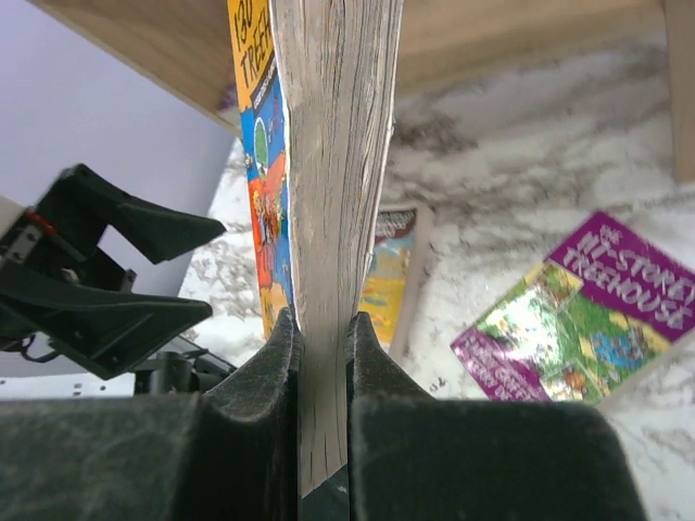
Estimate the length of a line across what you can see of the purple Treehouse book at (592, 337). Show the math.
Actual size ≈ 12.4 cm
Endpoints: (532, 270), (630, 378)
Size in the image = sqrt((630 - 532)^2 + (378 - 270)^2) = 146 px
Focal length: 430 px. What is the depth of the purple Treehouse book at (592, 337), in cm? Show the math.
Depth = focal length * actual size / size in the image = 430 * 12.4 / 146 = 36.5 cm
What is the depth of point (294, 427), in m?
0.087
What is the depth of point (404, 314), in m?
0.497
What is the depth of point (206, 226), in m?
0.352
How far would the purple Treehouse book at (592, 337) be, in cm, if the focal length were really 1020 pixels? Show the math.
Depth = focal length * actual size / size in the image = 1020 * 12.4 / 146 = 86.6 cm
